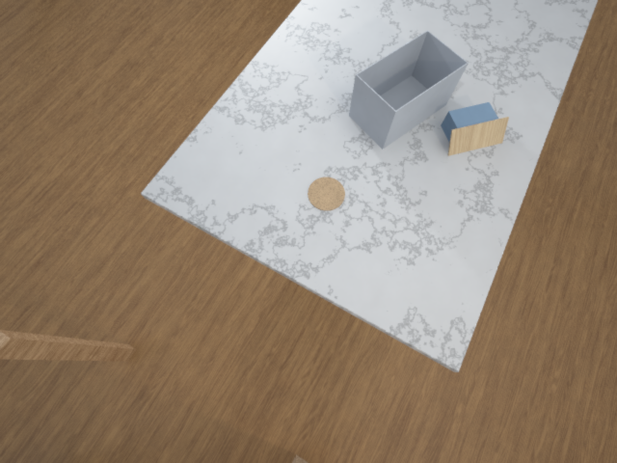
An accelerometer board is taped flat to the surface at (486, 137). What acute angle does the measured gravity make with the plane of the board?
29 degrees.
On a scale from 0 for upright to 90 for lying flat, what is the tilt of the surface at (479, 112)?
90 degrees.
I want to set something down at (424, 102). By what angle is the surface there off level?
90 degrees.
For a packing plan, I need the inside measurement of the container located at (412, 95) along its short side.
14.7 cm.
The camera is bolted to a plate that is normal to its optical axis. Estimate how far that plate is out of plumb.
69 degrees.
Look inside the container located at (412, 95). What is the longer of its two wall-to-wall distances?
25.7 cm.
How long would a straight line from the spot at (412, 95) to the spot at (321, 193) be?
44.4 cm.
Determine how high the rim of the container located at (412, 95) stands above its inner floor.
15.6 cm.
